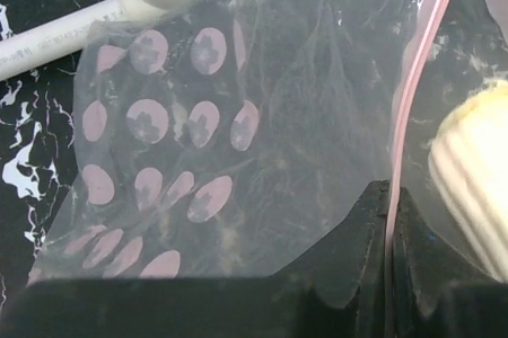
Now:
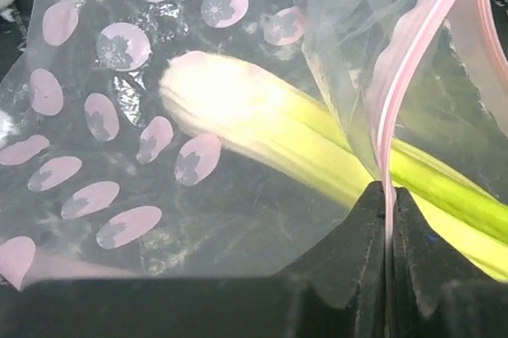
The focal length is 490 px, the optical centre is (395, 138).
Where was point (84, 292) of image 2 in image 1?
on the gripper
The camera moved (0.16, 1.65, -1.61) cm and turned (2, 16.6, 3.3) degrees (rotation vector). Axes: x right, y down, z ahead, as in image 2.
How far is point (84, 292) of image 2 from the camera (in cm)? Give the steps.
Same point in image 1: it moves with the camera, so can't triangulate
Depth ≈ 3.3 cm
